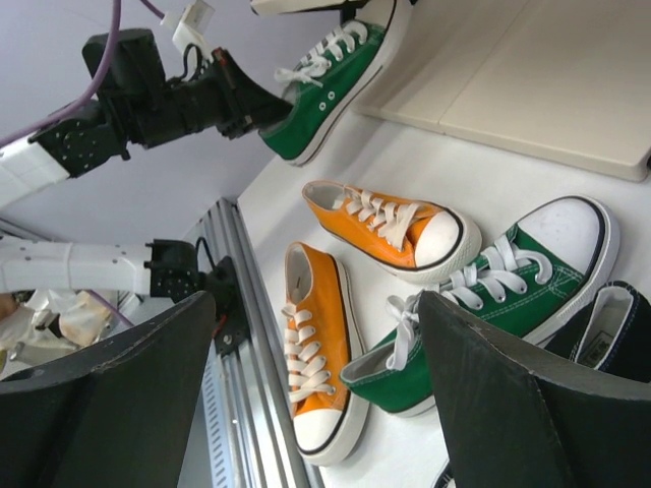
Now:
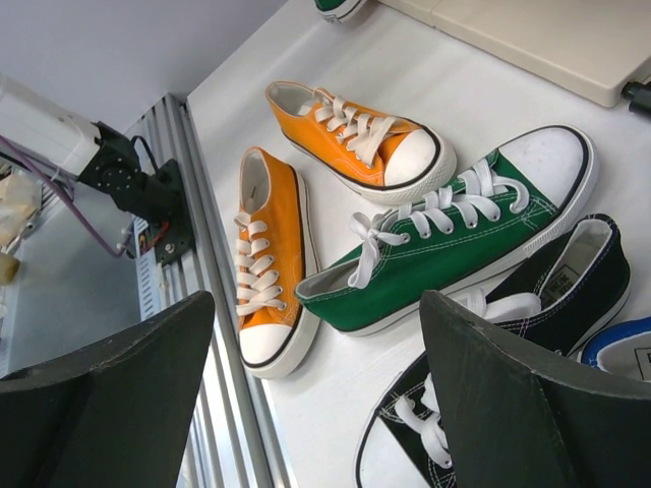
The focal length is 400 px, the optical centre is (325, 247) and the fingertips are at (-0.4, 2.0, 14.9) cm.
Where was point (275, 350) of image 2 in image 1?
[327, 435]
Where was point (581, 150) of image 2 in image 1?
[596, 218]
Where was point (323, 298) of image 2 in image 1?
[367, 381]
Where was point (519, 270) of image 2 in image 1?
[554, 340]
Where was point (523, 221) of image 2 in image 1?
[551, 290]
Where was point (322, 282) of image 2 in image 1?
[366, 365]
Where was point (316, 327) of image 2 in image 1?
[367, 410]
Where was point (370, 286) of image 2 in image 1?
[410, 366]
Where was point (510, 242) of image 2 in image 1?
[542, 312]
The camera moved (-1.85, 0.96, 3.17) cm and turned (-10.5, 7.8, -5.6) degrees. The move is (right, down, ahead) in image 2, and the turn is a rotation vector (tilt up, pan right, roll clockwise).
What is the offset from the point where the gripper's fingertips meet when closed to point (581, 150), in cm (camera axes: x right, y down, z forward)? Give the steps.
Same point in image 1: (596, 218)
Lens distortion: small
With the camera's turn undone = (596, 218) rotated by (10.5, -7.8, 5.6) degrees = (533, 171)
Parallax in x = 533 - 581 = -48 px
Pixels from centre = 533 - 325 = 208 px
Depth = (focal length * move right - pixels from centre * move ahead) / parallax = (400 * (-1.85) - 208 * 3.17) / (-48) = (-740 - 659.36) / (-48) = -1399.36 / (-48) = 29.2 cm
Right of the camera ~ 19.0 cm
Down from the camera ~ -7.1 cm
From the fingertips = (right, down, depth) - fingertips = (19.0, -7.1, 29.2) - (-0.4, 2.0, 14.9) = (19.4, -9.1, 14.3) cm
Between the fingers? no
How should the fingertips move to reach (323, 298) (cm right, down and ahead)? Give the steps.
Same point in image 1: (367, 381)
Lens distortion: small
With the camera's turn undone = (367, 381) rotated by (10.5, -7.8, 5.6) degrees = (303, 304)
Parallax in x = 303 - 323 = -20 px
Pixels from centre = 303 - 325 = -22 px
Depth = (focal length * move right - pixels from centre * move ahead) / parallax = (400 * (-1.85) - (-22) * 3.17) / (-20) = (-740 - (-69.74)) / (-20) = -670.26 / (-20) = 33.5 cm
Right of the camera = (x - centre x) * depth / focal length = (323 - 325) * 33.5 / 400 = -0.2 cm
Down from the camera = (y - centre y) * depth / focal length = (298 - 247) * 33.5 / 400 = 4.3 cm
From the fingertips = (right, down, depth) - fingertips = (-0.2, 4.3, 33.5) - (-0.4, 2.0, 14.9) = (0.2, 2.3, 18.6) cm
Between the fingers? no
